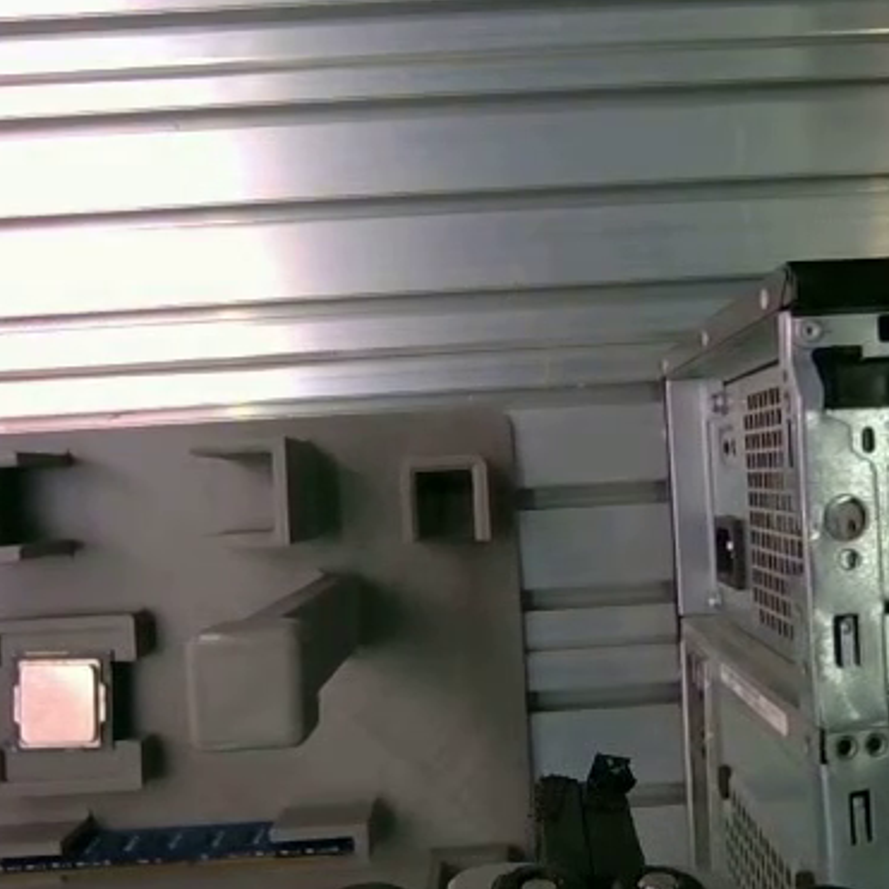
Operator: Is the tray at (408, 698) on the right-hand or left-hand side of the cpu in this picture?
(A) left
(B) right
Robot: (B)
Operator: Is the cpu less than 5.4 cm in width?
(A) Yes
(B) No
Robot: (A)
